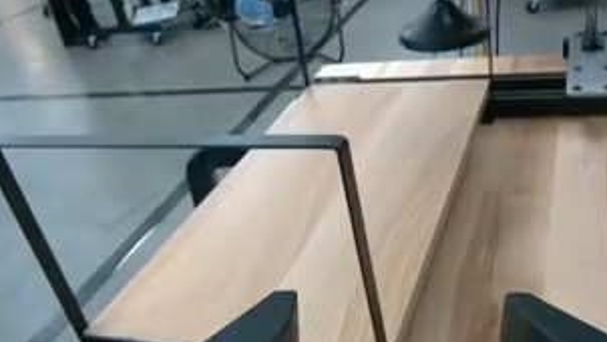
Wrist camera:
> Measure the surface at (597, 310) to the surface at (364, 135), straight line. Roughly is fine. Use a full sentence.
The surface at (597, 310) and the surface at (364, 135) are 10 in apart.
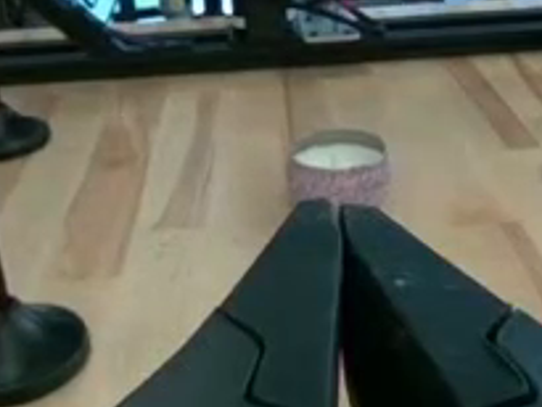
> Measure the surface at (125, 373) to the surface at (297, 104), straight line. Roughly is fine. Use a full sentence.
The surface at (125, 373) and the surface at (297, 104) are 13 in apart.
